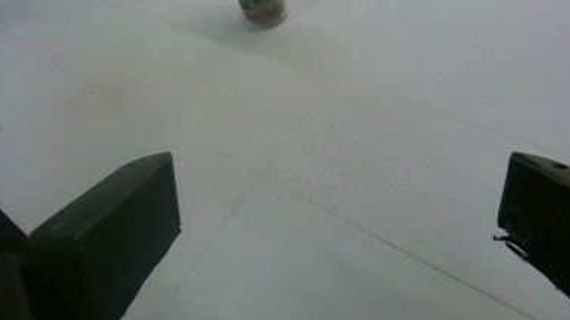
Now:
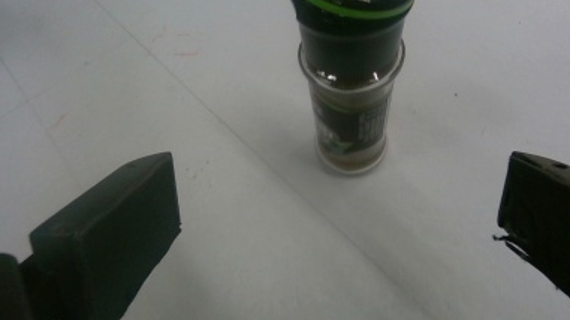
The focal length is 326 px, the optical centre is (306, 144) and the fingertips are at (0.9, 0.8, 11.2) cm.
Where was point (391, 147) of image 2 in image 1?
[290, 8]
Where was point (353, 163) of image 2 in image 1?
[265, 14]
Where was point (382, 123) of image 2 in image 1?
out of view
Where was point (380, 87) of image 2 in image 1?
out of view
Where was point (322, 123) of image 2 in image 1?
out of view
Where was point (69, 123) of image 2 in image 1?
[66, 54]
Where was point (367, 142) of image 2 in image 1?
out of view
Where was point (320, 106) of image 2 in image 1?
out of view
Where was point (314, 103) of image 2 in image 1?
out of view
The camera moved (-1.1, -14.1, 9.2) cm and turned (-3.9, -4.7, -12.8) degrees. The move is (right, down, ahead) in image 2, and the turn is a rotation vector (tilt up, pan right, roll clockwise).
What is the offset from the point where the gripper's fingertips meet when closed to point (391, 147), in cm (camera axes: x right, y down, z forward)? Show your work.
Same point in image 1: (290, 8)
Lens distortion: small
Without the rotation = (290, 8) rotated by (3.9, 4.7, 12.8) degrees = (351, -16)
Disparity in y = -16 − 147 = -163 px
Pixels from centre = -16 − 144 = -160 px
Depth = (focal length × move down − pixels from centre × move ahead) ÷ disparity = (326 × (-14.1) − (-160) × 9.2) ÷ (-163) = (-4596.6 − (-1472)) ÷ (-163) = -3124.6 ÷ (-163) = 19.2 cm
Right of the camera = (x − centre x) × depth ÷ focal length = (391 − 306) × 19.2 ÷ 326 = 5.0 cm
Down from the camera = (y − centre y) × depth ÷ focal length = (147 − 144) × 19.2 ÷ 326 = 0.2 cm
From the fingertips = (right, down, depth) − fingertips = (5.0, 0.2, 19.2) − (0.9, 0.8, 11.2) = (4.1, -0.6, 8.0) cm
If I closed now, would that point be between the fingertips? no
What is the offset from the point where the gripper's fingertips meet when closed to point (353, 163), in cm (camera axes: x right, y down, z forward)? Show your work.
Same point in image 1: (265, 14)
Lens distortion: small
Without the rotation = (265, 14) rotated by (3.9, 4.7, 12.8) degrees = (324, -15)
Disparity in y = -15 − 163 = -178 px
Pixels from centre = -15 − 144 = -159 px
Depth = (focal length × move down − pixels from centre × move ahead) ÷ disparity = (326 × (-14.1) − (-159) × 9.2) ÷ (-178) = (-4596.6 − (-1462.8)) ÷ (-178) = -3133.8 ÷ (-178) = 17.6 cm
Right of the camera = (x − centre x) × depth ÷ focal length = (353 − 306) × 17.6 ÷ 326 = 2.5 cm
Down from the camera = (y − centre y) × depth ÷ focal length = (163 − 144) × 17.6 ÷ 326 = 1.0 cm
From the fingertips = (right, down, depth) − fingertips = (2.5, 1.0, 17.6) − (0.9, 0.8, 11.2) = (1.6, 0.2, 6.4) cm
If I closed now, would that point be between the fingertips? no
